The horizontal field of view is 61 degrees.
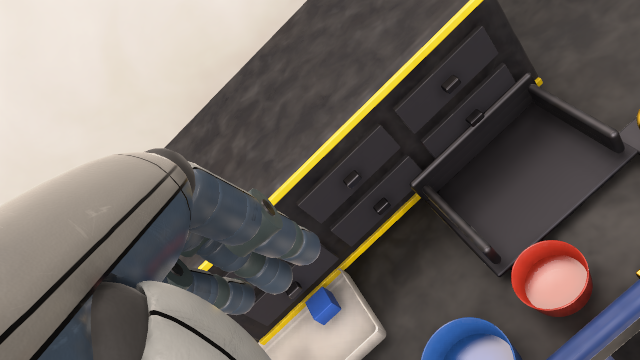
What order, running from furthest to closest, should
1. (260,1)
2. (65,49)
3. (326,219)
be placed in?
(260,1)
(65,49)
(326,219)

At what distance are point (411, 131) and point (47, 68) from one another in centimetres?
115.7

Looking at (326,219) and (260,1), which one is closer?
(326,219)

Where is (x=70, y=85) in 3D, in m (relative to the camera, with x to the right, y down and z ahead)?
(-0.707, -0.268, 1.536)

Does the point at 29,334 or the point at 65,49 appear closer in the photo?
the point at 29,334

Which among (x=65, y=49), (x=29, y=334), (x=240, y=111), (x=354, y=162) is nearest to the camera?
(x=29, y=334)

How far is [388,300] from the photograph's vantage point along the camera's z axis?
815 mm

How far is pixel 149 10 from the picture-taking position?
1.513 metres

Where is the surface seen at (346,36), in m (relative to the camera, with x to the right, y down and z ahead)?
(0.040, -0.219, 0.826)

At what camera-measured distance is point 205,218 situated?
0.141m

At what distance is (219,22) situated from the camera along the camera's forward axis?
63.23 inches

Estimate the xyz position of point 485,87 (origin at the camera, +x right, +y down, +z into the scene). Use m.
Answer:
(0.237, -0.132, 0.776)

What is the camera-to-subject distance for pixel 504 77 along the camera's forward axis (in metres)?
0.780

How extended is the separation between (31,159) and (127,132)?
0.282 metres

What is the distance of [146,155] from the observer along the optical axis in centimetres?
12.0

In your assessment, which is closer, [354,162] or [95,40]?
[354,162]

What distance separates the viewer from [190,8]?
5.094ft

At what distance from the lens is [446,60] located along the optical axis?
28.55 inches

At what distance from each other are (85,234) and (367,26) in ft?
2.516

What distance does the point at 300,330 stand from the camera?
885mm

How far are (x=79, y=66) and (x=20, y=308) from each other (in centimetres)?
162.2

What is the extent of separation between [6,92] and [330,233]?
1137 mm

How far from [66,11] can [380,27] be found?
1.024 metres
